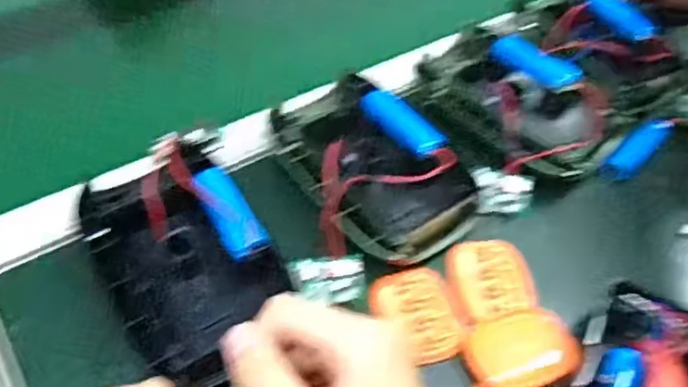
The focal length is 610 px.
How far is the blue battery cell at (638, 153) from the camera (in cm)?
47.0
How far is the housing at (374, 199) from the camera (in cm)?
42.9
